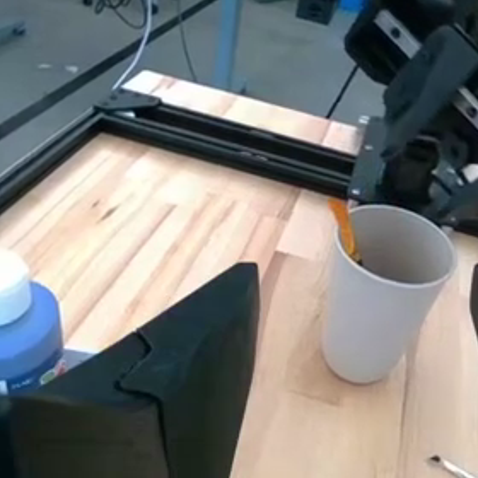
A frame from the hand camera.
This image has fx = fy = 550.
the cup at (384, 292)_width ... 2.7 inches
length estimate for the cup at (384, 292) ... 5.2 inches
depth order the blue bottle at (0, 335) vs the cup at (384, 292) - farther ... the cup
dist the blue bottle at (0, 335) to the cup at (384, 292) ... 8.1 inches
